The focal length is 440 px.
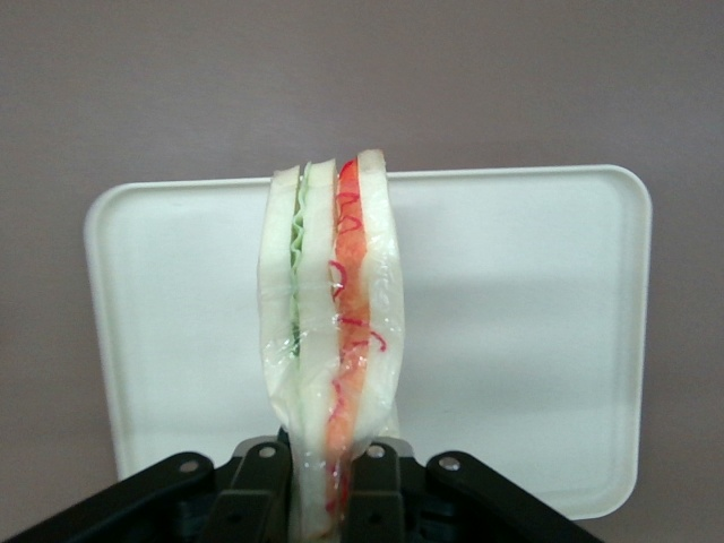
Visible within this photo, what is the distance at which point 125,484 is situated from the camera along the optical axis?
103 mm

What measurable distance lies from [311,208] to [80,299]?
8.97 inches

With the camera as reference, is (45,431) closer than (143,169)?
No

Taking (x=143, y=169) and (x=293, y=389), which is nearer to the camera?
(x=293, y=389)

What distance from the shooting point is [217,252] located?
296 mm

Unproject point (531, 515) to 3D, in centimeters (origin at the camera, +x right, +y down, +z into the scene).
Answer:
(3.5, 5.0, 9.2)

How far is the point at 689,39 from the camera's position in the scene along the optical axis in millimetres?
298

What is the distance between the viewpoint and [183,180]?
0.291 meters

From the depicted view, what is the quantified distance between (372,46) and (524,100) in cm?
10.8

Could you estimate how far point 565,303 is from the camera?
1.041 feet

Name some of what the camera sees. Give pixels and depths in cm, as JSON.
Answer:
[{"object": "tray", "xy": [531, 328], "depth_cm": 31.8}, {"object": "sandwich", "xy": [332, 339], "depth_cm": 13.2}]

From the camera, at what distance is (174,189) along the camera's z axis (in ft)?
0.945

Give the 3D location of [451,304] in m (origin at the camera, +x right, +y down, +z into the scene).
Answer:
(0.062, 0.019, 0.312)

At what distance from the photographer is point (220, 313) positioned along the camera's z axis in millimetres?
302

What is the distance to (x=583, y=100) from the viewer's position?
0.300 meters

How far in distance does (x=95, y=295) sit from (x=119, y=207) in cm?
6.3

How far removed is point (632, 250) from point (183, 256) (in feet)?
1.037

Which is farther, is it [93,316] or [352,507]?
[93,316]
